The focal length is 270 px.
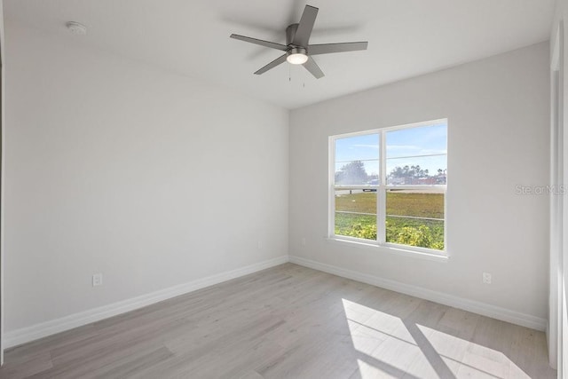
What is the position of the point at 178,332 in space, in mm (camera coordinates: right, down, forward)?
(-1016, 1380, 2609)

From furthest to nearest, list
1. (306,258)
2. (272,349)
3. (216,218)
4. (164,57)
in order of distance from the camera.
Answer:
(306,258)
(216,218)
(164,57)
(272,349)

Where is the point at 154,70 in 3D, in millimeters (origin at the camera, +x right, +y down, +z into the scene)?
(-1550, -1428, 3242)

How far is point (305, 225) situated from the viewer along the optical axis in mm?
4750

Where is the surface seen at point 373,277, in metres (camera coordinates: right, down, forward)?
(1.28, 1.26, 3.87)

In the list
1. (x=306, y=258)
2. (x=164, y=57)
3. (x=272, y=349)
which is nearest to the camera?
(x=272, y=349)

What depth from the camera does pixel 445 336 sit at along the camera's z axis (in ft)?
8.29

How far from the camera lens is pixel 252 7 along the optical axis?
2.16m

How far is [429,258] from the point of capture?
3.33 meters

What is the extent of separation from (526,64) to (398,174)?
5.58 ft

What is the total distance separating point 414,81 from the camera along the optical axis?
347 cm

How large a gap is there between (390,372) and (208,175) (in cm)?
301

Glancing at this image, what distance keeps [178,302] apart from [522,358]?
339 centimetres

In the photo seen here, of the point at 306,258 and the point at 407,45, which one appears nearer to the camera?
the point at 407,45

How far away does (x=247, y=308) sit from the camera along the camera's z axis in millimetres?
3111

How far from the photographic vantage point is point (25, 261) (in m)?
2.44

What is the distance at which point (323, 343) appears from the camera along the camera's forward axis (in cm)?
244

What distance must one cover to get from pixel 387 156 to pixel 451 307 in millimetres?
2042

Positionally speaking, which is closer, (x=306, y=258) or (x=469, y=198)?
(x=469, y=198)

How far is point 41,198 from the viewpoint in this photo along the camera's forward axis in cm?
251

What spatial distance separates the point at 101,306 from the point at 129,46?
2.73 m

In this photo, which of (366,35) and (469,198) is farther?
(469,198)

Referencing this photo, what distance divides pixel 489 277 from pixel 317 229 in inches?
93.3
